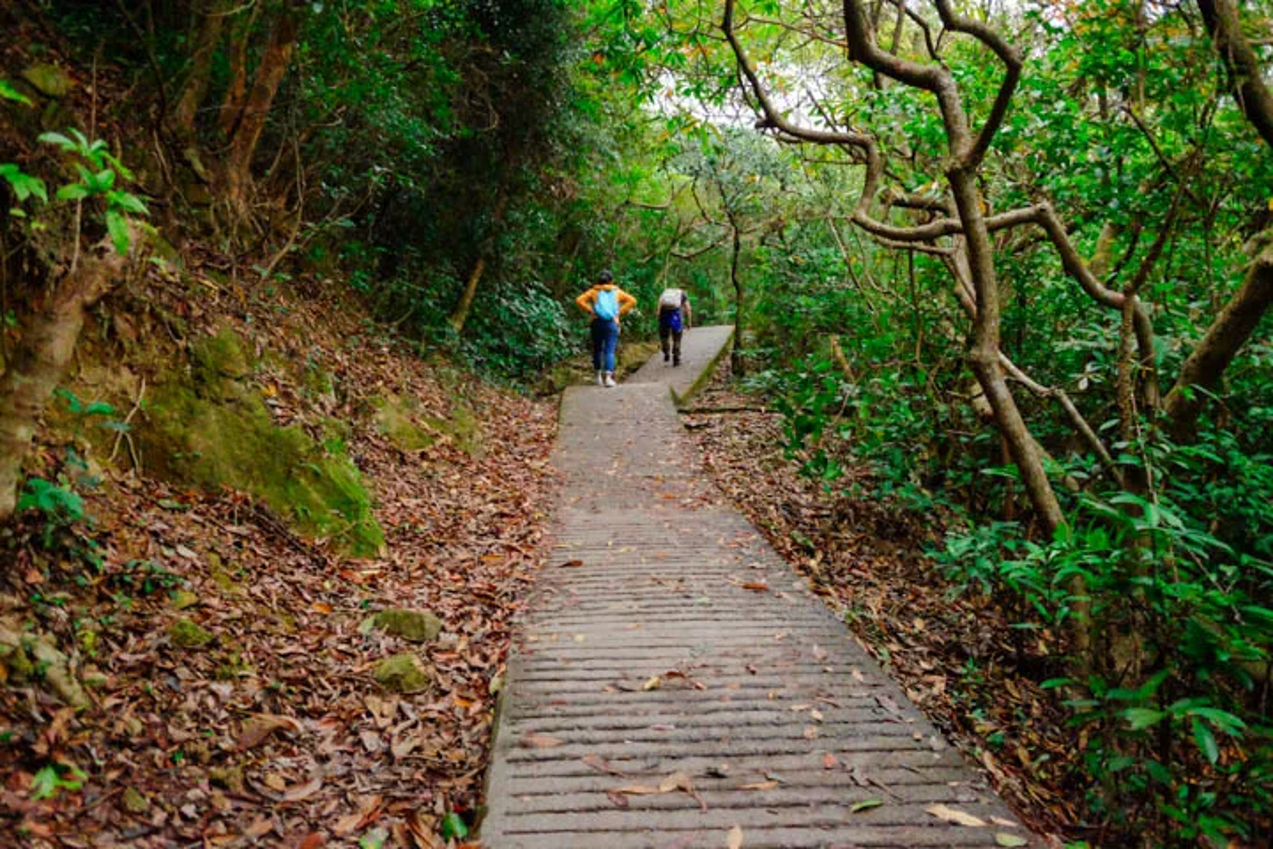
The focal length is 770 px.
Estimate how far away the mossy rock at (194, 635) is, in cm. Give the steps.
Edge pixels: (169, 637), (213, 637)
Actual span ~ 21.1 cm
Apparent span = 213 - 169 = 44 px
Depth = focal length * actual span / apparent span = 770 * 21.1 / 44 = 369.3 cm
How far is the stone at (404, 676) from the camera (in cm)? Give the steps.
Edge pixels: (373, 675), (428, 675)
Actual span ~ 30.7 cm
Apparent span = 428 - 373 = 55 px
Depth = focal length * actual span / apparent span = 770 * 30.7 / 55 = 429.8 cm
